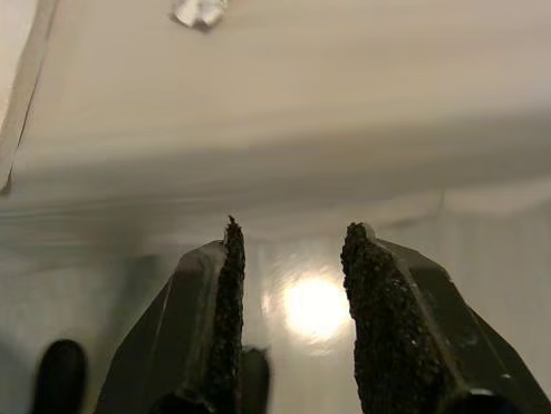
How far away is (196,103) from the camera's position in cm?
24.0

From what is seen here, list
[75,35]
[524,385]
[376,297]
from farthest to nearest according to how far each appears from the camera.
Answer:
1. [75,35]
2. [376,297]
3. [524,385]

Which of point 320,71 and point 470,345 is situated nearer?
point 470,345

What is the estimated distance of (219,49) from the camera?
0.793 ft

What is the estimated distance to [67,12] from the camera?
23.3cm

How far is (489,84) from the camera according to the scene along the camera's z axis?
0.856 ft

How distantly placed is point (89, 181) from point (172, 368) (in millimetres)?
215

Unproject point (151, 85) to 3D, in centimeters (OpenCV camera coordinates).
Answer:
(-6.6, -6.4, 23.7)

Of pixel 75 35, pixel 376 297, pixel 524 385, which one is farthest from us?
pixel 75 35

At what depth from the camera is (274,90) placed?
24.5cm

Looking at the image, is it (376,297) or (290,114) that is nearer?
(376,297)

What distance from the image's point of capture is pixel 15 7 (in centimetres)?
22.0

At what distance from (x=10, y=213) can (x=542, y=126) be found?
32.9 cm

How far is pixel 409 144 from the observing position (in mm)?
279

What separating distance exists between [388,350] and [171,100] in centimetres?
19.4

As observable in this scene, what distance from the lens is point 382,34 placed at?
25.4 cm

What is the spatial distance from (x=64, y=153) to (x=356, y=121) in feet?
0.52

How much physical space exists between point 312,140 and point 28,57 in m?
0.16

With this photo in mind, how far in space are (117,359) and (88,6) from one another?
226 mm

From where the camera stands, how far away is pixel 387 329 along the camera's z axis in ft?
0.26

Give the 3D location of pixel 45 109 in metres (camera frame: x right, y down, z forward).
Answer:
(-0.120, -0.050, 0.229)

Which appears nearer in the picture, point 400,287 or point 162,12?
point 400,287

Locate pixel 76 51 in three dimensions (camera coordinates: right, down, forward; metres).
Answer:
(-0.105, -0.081, 0.233)
